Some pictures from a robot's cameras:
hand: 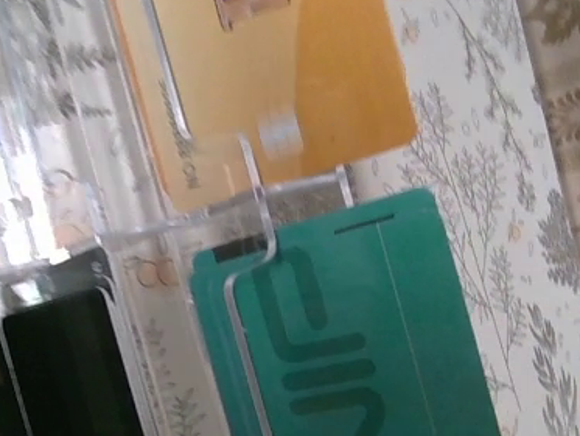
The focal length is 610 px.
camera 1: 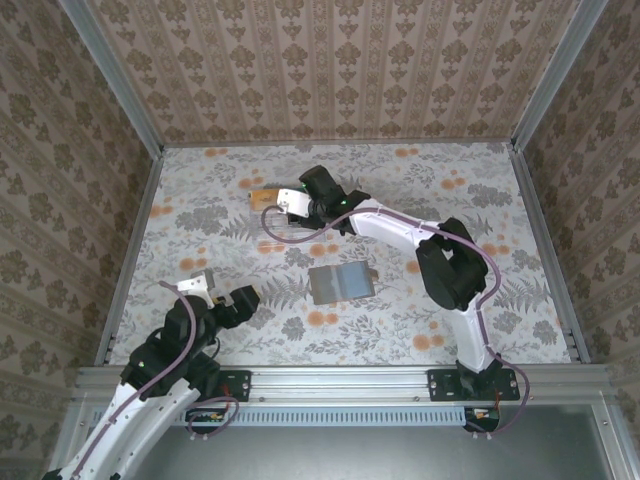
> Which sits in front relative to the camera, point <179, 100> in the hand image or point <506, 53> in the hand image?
point <179, 100> in the hand image
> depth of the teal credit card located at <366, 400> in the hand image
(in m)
0.121
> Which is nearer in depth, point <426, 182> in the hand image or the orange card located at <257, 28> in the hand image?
orange card located at <257, 28> in the hand image
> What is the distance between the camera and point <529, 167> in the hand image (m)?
0.363
